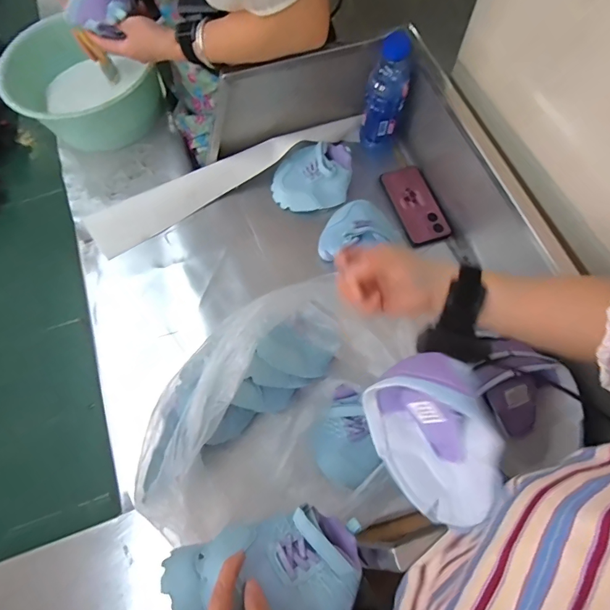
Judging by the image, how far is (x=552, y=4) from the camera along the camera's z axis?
435 millimetres

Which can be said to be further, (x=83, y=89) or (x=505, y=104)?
(x=83, y=89)

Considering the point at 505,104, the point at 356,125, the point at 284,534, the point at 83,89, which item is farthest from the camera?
the point at 83,89

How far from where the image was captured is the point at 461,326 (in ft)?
1.326

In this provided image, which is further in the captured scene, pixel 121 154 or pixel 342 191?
pixel 121 154

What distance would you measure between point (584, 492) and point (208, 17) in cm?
71.0

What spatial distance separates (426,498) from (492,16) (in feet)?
1.959

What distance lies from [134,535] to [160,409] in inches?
8.57

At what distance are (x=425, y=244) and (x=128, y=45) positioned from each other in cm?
58.5

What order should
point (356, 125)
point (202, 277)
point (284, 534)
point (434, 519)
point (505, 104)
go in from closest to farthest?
point (434, 519) < point (284, 534) < point (505, 104) < point (202, 277) < point (356, 125)

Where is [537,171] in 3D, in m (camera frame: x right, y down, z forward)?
(0.324, -0.185, 0.540)

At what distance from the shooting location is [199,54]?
577 mm

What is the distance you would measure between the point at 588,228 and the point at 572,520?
41.1cm

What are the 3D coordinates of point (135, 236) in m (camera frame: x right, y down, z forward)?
(-0.315, -0.127, 0.721)

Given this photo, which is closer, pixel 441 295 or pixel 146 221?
pixel 441 295

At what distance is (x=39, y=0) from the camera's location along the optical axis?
1053 mm

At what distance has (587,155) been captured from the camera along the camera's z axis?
0.464 m

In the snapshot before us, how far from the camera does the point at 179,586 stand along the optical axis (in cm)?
35.4

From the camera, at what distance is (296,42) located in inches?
21.72

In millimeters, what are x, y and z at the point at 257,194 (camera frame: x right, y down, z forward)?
(-92, -214, 749)

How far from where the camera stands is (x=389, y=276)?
40.5 centimetres

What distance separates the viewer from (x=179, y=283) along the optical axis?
70.5 cm

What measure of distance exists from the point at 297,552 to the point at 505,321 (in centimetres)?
31.4
